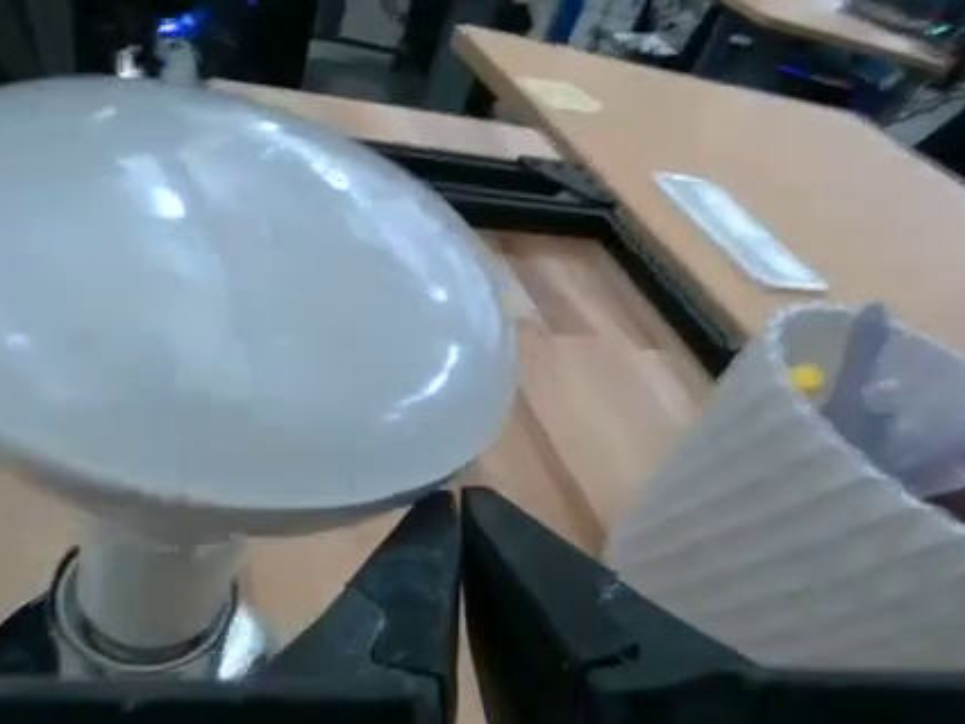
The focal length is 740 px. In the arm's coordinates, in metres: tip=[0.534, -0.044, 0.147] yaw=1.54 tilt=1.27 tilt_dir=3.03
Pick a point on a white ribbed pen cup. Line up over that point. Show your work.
White ribbed pen cup: pixel (779, 543)
Spot straight below the gripper: below the picture
Gap right in the picture ≈ 0.121 m
Gap up in the picture ≈ 0.071 m
Picture right, in the arm's axes = (cos(yaw), sin(yaw)) = (cos(1.54), sin(1.54)) = (0.031, 1.000)
Picture up, in the arm's axes = (-sin(yaw), cos(yaw)) = (-1.000, 0.031)
Move = gap right * picture right + gap up * picture up = 0.121 * (0.031, 1.000) + 0.071 * (-1.000, 0.031) = (-0.067, 0.123) m
Target = tip + move = (0.534, -0.044) + (-0.067, 0.123) = (0.467, 0.079) m
Distance to move = sqrt((-0.067)^2 + 0.123^2) = 0.140 m
Lined up to begin with (within 0.02 m)? 0.140 >= 0.02, so no
